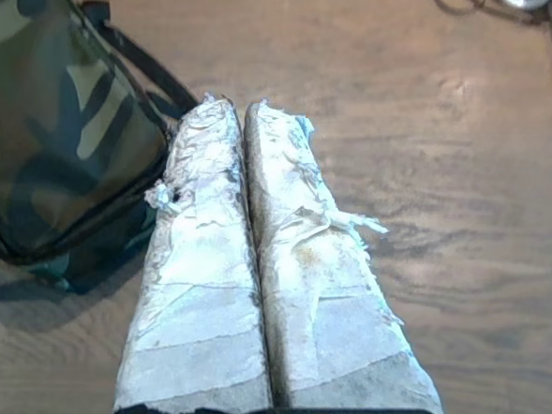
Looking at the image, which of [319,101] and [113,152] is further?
[319,101]

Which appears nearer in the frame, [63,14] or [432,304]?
[63,14]

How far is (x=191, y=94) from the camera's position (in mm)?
775

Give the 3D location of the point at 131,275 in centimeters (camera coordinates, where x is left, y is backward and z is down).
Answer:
(16.7, -69.2, 7.9)

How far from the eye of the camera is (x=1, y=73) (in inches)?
22.28

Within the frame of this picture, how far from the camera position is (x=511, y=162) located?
0.808 m

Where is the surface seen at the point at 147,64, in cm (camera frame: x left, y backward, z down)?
(16.9, -77.5, -18.7)

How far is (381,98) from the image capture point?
0.814 m

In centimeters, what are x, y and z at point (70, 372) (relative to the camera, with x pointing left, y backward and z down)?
(22.6, -65.9, 18.2)

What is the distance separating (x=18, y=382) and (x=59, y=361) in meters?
0.049

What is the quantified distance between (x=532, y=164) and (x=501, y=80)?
4.75 inches

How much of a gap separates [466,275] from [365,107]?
239 millimetres

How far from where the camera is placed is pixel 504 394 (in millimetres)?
725

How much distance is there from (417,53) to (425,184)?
0.614ft

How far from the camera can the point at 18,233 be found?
21.24 inches

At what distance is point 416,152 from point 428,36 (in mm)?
174

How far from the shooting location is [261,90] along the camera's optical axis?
0.792m

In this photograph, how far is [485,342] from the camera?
0.738 m

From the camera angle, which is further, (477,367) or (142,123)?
(477,367)

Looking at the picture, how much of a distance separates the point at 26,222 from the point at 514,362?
1.803ft

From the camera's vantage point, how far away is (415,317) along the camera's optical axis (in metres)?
0.732
